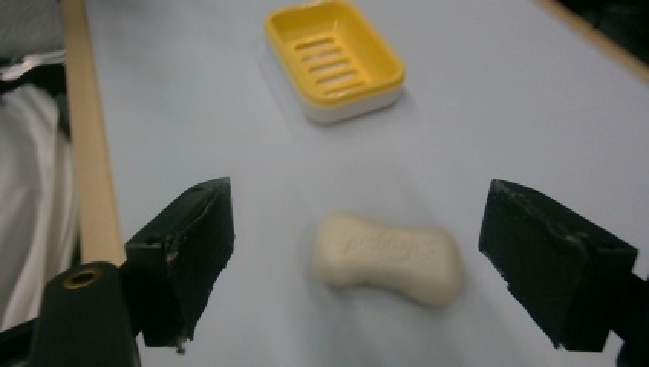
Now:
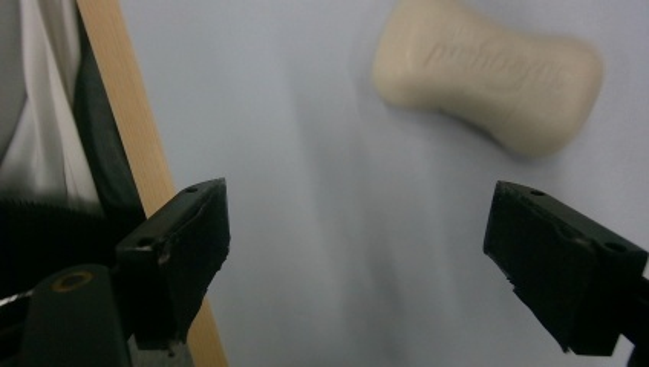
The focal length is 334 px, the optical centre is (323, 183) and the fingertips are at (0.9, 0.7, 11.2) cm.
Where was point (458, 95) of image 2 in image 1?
[373, 268]
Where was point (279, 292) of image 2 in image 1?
out of view
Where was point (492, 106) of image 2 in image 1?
[397, 272]
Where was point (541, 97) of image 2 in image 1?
[424, 260]
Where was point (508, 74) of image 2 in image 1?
[399, 250]
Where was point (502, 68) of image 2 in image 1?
[394, 247]
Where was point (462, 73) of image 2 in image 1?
[370, 253]
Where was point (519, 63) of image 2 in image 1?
[404, 243]
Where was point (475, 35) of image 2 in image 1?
[372, 231]
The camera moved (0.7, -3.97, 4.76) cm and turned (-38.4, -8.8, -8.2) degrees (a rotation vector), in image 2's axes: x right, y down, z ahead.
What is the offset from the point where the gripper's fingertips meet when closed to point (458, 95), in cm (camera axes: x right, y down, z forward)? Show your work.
Same point in image 1: (373, 268)
Lens distortion: small
Without the rotation = (373, 268) rotated by (38.4, 8.8, 8.2) degrees = (437, 44)
Parallax in y = 44 - 95 = -51 px
Pixels from centre = 44 - 183 = -139 px
Depth = (focal length * move down - pixels from centre * move ahead) / parallax = (334 * (-3.97) - (-139) * 4.76) / (-51) = (-1325.98 - (-661.64)) / (-51) = -664.34 / (-51) = 13.0 cm
Right of the camera = (x - centre x) * depth / focal length = (458 - 323) * 13.0 / 334 = 5.3 cm
Down from the camera = (y - centre y) * depth / focal length = (95 - 183) * 13.0 / 334 = -3.4 cm
From the fingertips = (right, down, depth) - fingertips = (5.3, -3.4, 13.0) - (0.9, 0.7, 11.2) = (4.4, -4.1, 1.8) cm
Would closing now pinch that exact spot? no
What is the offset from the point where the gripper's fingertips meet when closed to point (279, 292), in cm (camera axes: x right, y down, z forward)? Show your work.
Same point in image 1: out of view, so can't triangulate
Depth: about 18.4 cm
Right of the camera = (x - centre x) * depth / focal length = (279 - 323) * 18.4 / 334 = -2.4 cm
Down from the camera = (y - centre y) * depth / focal length = (292 - 183) * 18.4 / 334 = 6.0 cm
From the fingertips = (right, down, depth) - fingertips = (-2.4, 6.0, 18.4) - (0.9, 0.7, 11.2) = (-3.3, 5.3, 7.2) cm
Would closing now pinch that exact spot? no
